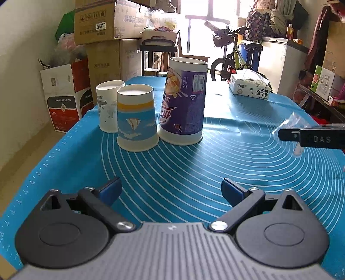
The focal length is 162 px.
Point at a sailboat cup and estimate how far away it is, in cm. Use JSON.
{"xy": [137, 117], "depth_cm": 20.5}
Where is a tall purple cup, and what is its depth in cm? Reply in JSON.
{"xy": [183, 101], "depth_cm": 21.2}
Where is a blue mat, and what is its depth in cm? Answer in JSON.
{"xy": [194, 164], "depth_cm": 21.5}
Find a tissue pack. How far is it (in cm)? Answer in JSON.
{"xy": [250, 85], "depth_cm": 44.3}
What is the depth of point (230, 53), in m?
1.274
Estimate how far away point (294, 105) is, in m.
0.464
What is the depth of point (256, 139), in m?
0.270
